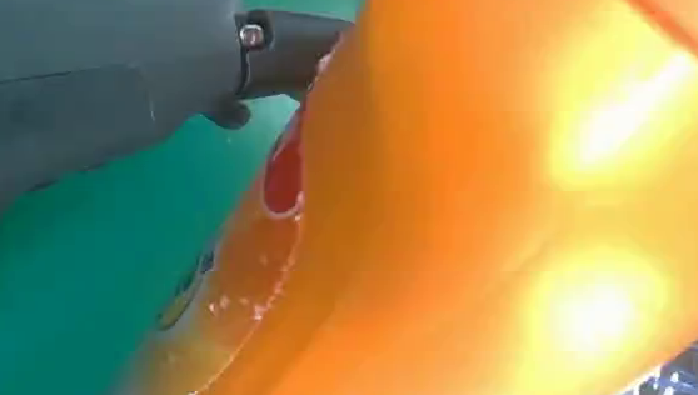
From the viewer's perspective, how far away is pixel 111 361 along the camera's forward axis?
338mm

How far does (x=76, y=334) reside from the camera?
0.314m

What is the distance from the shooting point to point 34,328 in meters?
0.288

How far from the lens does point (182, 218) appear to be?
387mm

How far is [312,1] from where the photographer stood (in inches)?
19.53

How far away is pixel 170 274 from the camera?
381 mm
